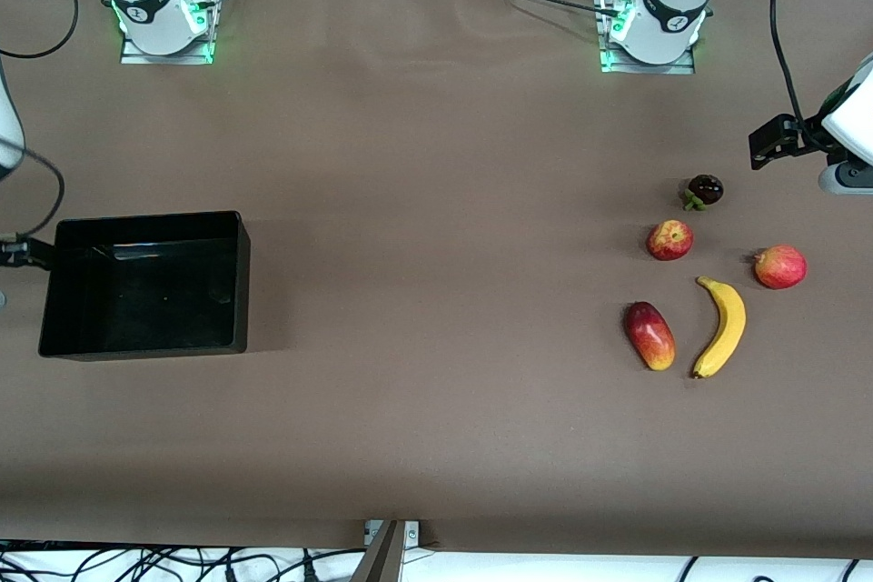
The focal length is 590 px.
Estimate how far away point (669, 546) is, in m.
0.96
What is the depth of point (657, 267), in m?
1.11
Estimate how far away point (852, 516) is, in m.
0.97
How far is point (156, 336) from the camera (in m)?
1.06
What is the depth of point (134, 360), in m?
1.05
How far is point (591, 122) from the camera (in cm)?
121.2
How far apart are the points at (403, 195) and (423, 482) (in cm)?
53.0
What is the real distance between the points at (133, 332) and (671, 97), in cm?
115.4
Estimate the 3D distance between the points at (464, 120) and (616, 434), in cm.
66.3
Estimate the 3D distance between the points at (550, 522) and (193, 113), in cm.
102.6
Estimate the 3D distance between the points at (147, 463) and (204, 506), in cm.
12.4
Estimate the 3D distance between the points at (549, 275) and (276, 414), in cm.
55.2
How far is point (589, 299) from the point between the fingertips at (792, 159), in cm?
43.6
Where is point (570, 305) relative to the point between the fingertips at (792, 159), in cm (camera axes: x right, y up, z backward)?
-16.8, -20.1, -36.7
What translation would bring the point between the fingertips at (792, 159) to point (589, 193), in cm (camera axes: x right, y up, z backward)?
-10.9, 1.3, -44.3
